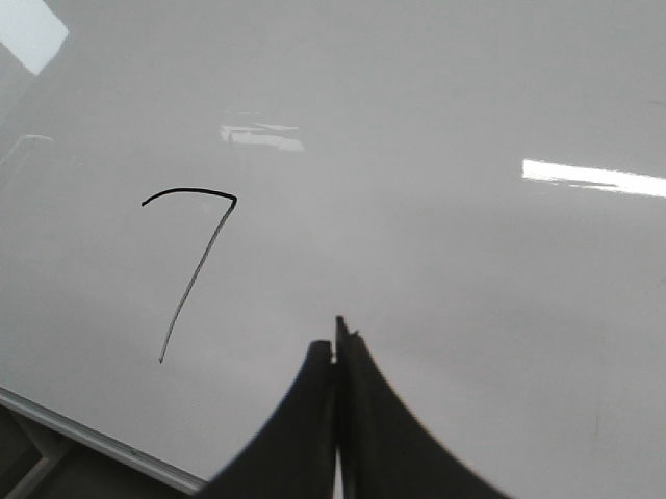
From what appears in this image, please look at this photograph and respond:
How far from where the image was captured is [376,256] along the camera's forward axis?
0.37 m

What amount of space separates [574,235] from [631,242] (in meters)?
0.03

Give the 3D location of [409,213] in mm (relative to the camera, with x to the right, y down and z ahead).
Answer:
(56, -17, 358)

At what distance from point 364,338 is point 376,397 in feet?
0.97

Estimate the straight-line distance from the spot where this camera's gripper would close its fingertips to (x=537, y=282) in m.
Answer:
0.24

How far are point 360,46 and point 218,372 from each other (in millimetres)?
286

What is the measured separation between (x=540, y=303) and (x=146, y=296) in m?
0.33

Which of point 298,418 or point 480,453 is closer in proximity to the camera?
point 298,418

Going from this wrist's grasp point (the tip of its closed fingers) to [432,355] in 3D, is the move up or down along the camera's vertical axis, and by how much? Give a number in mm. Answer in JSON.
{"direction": "down", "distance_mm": 50}

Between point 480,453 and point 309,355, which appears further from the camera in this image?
point 480,453

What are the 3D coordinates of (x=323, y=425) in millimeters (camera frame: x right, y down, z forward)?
(-1, 29, 80)

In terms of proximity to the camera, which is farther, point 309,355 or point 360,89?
point 360,89

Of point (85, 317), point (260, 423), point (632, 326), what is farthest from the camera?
point (85, 317)

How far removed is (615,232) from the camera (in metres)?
0.31

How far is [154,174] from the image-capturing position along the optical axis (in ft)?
1.49

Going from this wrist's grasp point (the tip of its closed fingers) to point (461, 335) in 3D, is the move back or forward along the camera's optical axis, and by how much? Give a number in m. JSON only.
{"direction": "forward", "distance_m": 0.231}

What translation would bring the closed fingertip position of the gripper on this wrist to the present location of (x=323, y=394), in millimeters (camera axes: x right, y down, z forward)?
(-4, -5, -29)

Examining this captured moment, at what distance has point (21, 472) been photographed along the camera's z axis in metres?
1.11

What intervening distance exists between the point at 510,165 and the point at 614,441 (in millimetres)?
180

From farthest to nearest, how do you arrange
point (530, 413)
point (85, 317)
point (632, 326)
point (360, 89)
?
point (85, 317), point (360, 89), point (530, 413), point (632, 326)

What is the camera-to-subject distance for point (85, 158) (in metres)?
0.49

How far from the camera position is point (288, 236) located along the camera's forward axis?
400 mm

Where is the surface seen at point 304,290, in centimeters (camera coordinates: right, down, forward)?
(-2.0, 4.1, 39.6)

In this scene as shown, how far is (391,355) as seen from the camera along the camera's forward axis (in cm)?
36.9

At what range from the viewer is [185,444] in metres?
0.45

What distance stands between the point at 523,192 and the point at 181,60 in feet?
0.98

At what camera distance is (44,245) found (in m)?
0.52
